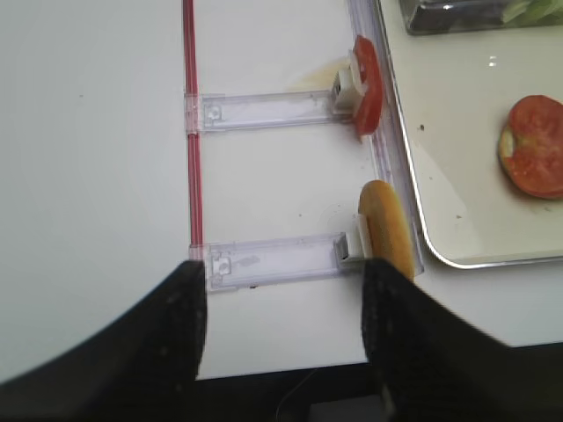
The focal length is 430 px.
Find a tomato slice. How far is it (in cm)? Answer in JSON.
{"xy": [530, 149], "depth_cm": 37.3}
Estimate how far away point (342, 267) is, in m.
0.355
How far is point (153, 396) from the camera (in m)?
0.076
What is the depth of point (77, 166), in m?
0.377
